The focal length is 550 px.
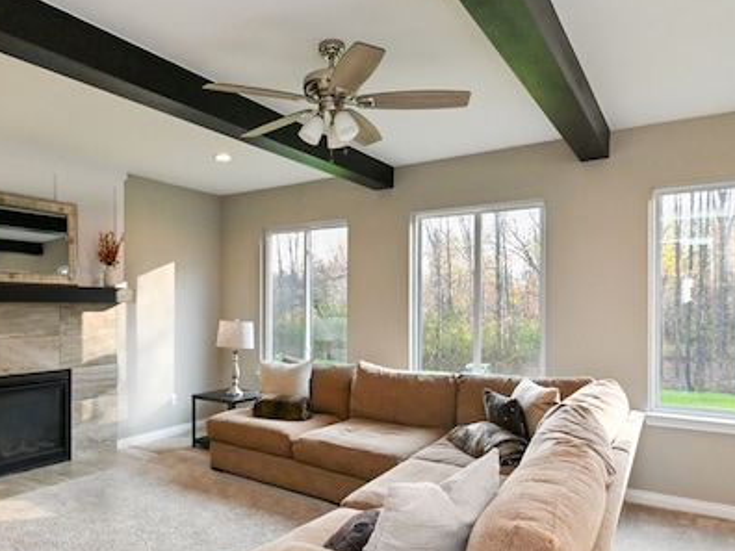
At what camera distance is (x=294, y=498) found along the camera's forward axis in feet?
12.6

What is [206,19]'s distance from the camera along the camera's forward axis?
255 centimetres

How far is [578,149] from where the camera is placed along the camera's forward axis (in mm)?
4331

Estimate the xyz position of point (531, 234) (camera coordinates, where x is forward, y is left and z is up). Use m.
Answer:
(4.86, -1.31, 0.32)

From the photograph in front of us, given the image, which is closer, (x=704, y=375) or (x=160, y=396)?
(x=704, y=375)

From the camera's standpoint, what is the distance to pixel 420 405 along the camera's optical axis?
4299 mm

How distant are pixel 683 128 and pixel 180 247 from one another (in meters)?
4.52

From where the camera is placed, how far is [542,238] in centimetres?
478

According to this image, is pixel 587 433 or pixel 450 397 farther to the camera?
pixel 450 397

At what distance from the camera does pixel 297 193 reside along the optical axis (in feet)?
19.5

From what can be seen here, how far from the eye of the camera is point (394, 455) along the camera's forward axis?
3.56 meters

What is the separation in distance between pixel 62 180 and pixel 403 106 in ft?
11.2

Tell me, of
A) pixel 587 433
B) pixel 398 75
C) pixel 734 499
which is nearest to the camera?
pixel 587 433

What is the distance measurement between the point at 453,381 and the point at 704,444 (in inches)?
66.5

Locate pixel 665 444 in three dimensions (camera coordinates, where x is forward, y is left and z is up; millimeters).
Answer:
(4253, -2079, -1223)

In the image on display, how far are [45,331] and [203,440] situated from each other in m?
1.86

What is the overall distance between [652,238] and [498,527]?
358 cm

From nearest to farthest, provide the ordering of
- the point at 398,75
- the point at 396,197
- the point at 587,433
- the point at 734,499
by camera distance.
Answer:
the point at 587,433 → the point at 398,75 → the point at 734,499 → the point at 396,197

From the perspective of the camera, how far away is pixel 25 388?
420 centimetres

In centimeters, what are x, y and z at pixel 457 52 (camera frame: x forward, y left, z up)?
(308, -44, 115)

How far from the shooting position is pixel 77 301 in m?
4.42

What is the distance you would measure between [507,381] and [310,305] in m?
2.41

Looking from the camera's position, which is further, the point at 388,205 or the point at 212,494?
the point at 388,205
